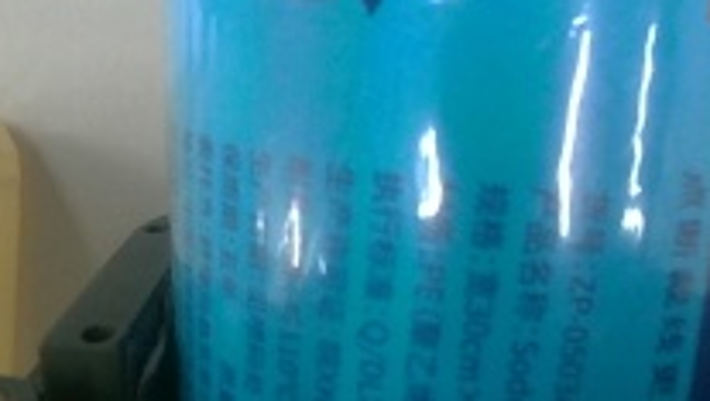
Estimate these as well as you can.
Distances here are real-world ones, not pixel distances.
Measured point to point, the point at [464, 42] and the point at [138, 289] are 4.7 centimetres apart.
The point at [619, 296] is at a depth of 5.4 centimetres.
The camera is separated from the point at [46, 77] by 20.2 centimetres.
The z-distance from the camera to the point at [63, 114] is 20.2 centimetres.
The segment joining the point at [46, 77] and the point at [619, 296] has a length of 18.4 centimetres.
